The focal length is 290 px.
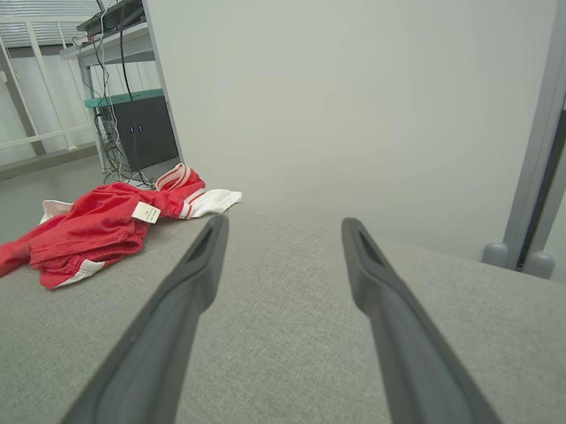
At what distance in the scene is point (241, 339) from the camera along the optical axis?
23.6 centimetres

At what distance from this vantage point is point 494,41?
0.413m

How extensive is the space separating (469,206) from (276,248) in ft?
1.304

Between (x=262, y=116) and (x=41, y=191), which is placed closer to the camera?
(x=262, y=116)

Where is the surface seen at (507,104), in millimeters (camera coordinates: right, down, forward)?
(352, -169, 434)

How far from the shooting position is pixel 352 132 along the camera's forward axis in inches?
24.01

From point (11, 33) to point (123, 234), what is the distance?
2.687 m

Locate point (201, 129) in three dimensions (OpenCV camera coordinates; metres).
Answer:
(-0.258, -0.262, 0.913)

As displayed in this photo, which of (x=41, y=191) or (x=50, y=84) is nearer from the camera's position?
(x=41, y=191)

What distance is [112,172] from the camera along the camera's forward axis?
77.92 inches

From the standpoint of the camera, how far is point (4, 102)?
6.842ft

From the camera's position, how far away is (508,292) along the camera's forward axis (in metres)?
0.263

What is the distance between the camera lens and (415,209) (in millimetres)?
591

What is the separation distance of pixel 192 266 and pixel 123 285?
0.951 ft

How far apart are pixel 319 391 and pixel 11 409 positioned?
229 mm

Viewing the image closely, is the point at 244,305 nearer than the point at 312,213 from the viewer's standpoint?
Yes

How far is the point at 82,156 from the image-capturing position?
8.048 ft
